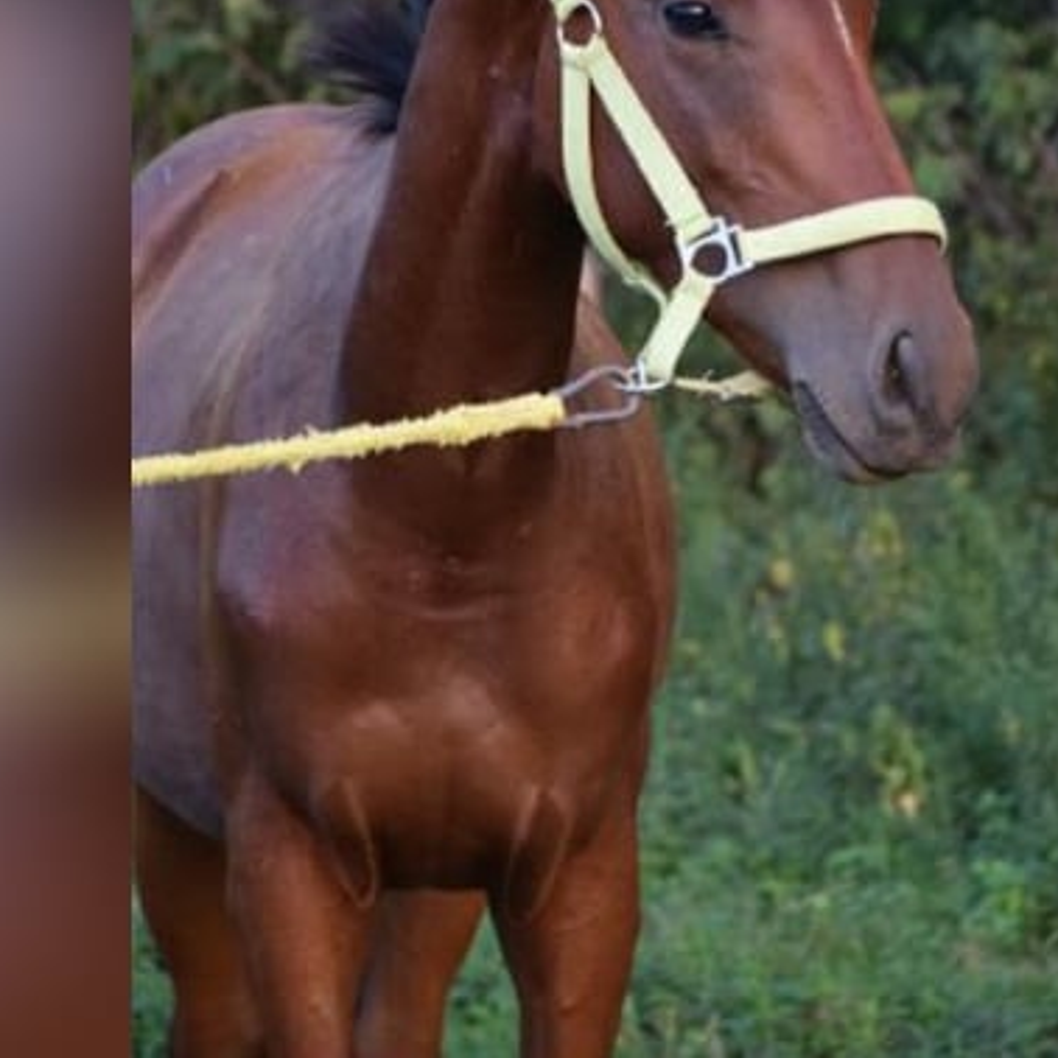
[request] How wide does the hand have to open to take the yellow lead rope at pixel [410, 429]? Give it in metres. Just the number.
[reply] 0.02
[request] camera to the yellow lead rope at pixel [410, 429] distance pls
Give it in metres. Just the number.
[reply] 3.97
